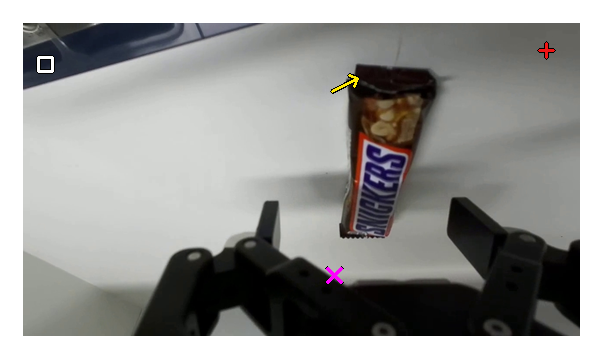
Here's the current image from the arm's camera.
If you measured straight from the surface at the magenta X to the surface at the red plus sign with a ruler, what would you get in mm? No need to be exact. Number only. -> 234
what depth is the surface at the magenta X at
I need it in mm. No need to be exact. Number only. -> 295
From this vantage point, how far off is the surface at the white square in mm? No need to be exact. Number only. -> 146
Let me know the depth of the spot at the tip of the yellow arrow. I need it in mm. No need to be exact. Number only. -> 124
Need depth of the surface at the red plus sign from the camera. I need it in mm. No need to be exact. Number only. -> 119
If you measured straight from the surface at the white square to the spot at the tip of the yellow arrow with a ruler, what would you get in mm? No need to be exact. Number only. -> 142
